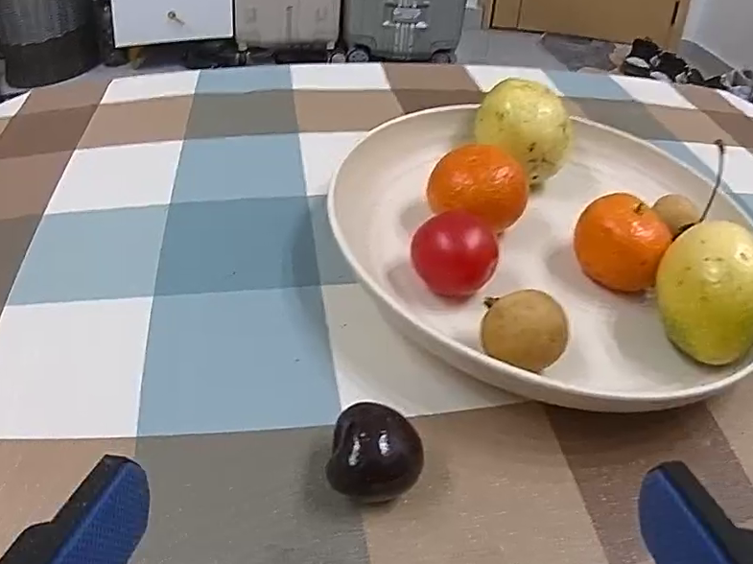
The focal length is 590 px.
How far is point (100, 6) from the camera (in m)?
1.727
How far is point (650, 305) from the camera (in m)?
0.262
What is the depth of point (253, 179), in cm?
32.1
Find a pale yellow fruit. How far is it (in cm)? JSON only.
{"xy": [716, 284], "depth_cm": 20.9}
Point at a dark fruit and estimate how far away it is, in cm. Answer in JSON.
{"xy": [374, 453], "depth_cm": 17.0}
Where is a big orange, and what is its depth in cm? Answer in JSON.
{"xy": [482, 180], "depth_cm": 26.5}
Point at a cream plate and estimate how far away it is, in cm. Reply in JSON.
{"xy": [620, 362], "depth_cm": 23.4}
